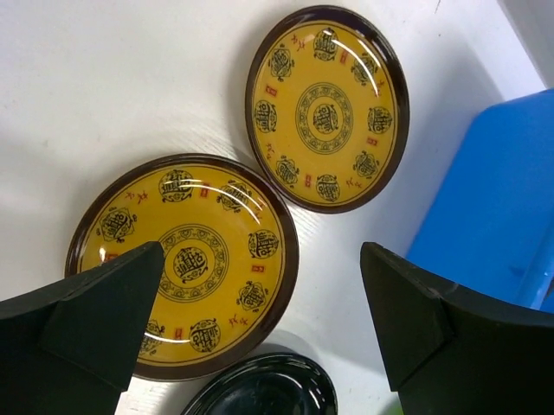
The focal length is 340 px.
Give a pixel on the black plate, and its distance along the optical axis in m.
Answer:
[260,389], 0.266 m

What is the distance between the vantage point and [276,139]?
0.25 meters

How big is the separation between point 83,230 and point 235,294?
0.11 meters

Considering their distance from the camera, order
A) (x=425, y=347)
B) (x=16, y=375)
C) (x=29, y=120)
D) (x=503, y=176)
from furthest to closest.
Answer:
(x=503, y=176) → (x=29, y=120) → (x=425, y=347) → (x=16, y=375)

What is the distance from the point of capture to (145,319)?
0.13 metres

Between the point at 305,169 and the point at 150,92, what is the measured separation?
4.74 inches

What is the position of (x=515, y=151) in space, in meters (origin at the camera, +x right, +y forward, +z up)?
(0.195, 0.277, 0.050)

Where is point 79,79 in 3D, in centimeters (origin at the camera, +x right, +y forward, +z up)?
(-11.4, 19.1, 7.6)

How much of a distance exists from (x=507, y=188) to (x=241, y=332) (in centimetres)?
23.4

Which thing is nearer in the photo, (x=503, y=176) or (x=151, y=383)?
(x=151, y=383)

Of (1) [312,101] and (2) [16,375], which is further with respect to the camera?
(1) [312,101]

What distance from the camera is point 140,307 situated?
0.397ft

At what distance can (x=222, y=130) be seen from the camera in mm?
233

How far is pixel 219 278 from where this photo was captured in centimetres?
24.1

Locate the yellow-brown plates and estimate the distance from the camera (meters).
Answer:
[186, 264], 0.229 meters

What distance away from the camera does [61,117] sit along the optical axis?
0.19 meters

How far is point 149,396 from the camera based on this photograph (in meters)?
0.23

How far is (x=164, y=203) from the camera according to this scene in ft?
0.71

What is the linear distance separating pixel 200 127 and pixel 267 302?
0.14 m
